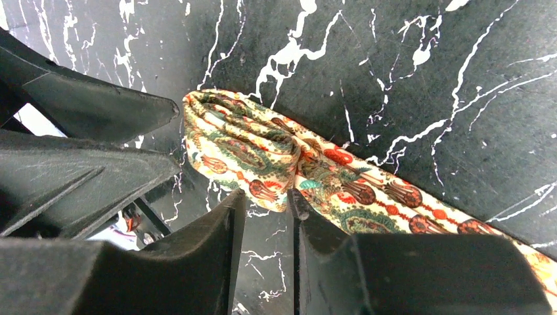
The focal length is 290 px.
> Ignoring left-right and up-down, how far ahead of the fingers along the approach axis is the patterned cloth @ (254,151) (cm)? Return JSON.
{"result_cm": 1.7}
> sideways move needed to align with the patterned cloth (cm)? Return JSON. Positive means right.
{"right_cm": -0.5}
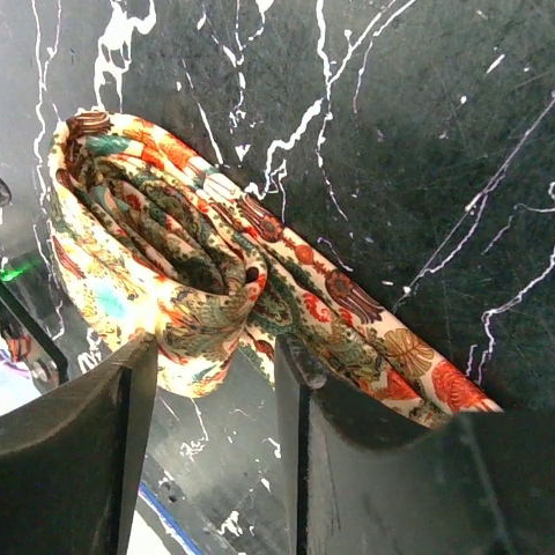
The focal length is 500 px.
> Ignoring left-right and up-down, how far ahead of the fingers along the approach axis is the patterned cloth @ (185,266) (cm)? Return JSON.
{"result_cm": 1.9}
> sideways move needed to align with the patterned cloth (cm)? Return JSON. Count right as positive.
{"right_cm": -0.8}
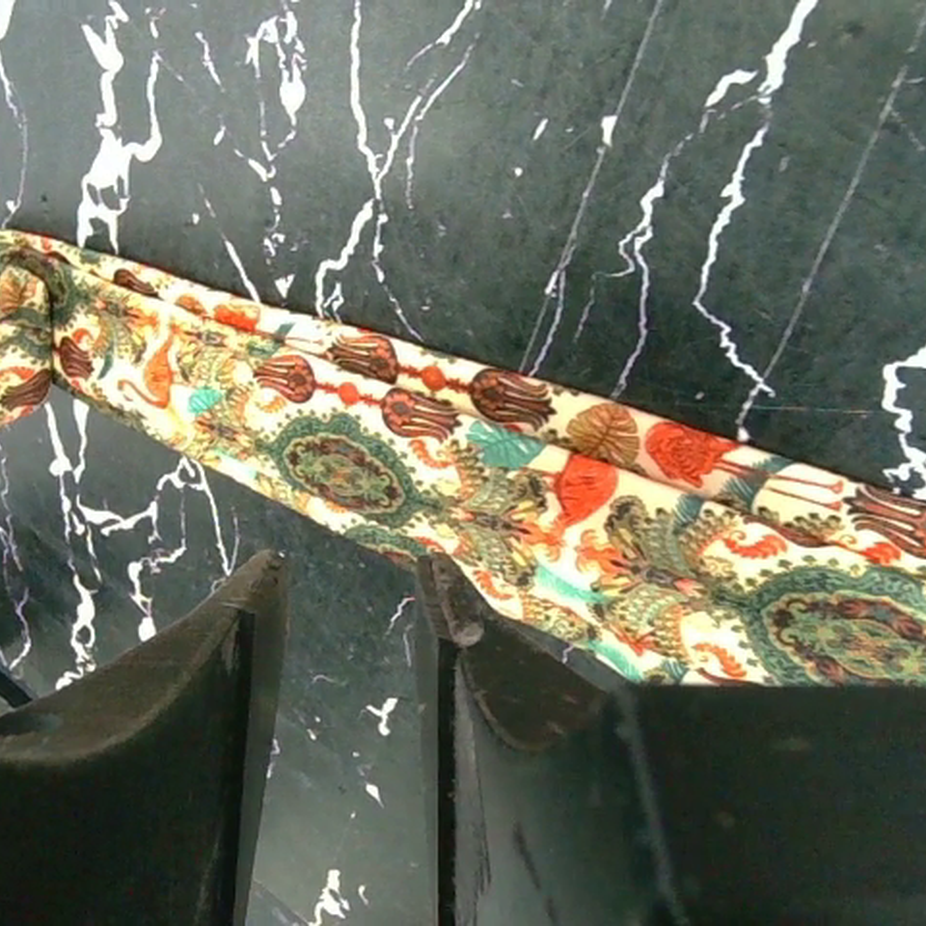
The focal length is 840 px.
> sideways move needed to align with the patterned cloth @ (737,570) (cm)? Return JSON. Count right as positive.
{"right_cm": 7.1}
